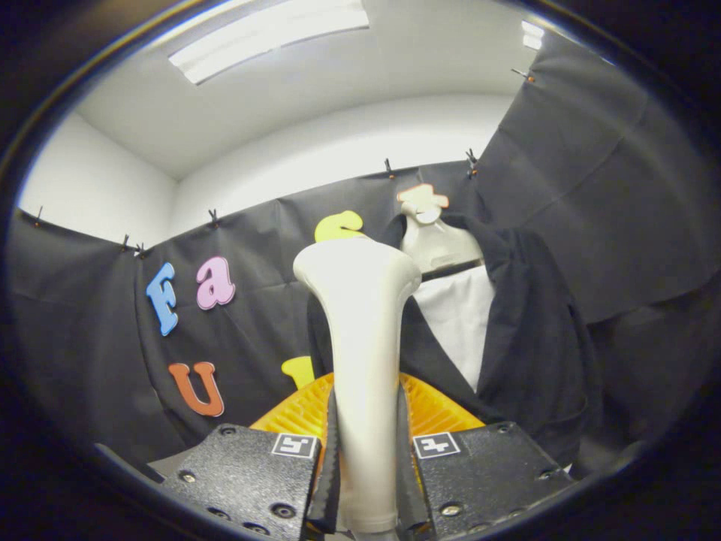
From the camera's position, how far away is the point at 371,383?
10.3 centimetres

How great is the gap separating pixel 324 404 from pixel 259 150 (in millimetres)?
1773

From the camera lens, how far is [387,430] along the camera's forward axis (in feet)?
0.283

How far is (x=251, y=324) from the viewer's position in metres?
0.790

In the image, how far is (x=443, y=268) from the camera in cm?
33.3

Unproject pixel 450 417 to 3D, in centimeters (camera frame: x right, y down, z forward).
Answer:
(3.7, 7.1, 7.9)

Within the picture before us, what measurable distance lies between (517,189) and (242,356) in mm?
1194

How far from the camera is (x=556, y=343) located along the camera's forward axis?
0.797 feet

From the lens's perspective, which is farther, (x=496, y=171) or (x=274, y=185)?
(x=274, y=185)

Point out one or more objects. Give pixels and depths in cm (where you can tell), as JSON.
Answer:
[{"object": "pale hanger form", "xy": [432, 240]}, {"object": "dark jacket", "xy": [530, 338], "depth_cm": 25.3}, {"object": "white garment steamer", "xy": [362, 338], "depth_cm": 11.7}, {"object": "white shirt", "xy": [459, 327], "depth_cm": 29.1}, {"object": "long white ceiling light panel", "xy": [267, 37]}, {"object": "black cloth wall", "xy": [605, 188]}]

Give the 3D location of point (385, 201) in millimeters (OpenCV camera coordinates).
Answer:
(103, -331, 977)

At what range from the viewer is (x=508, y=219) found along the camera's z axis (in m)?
0.809

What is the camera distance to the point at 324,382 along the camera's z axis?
119 millimetres

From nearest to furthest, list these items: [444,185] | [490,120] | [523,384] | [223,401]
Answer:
[523,384] < [223,401] < [444,185] < [490,120]

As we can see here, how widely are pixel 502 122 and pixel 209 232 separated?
1276 mm

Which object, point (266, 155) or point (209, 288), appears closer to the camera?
point (209, 288)

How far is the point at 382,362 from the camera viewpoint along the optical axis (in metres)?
0.111

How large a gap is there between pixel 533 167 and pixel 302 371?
3.469 feet
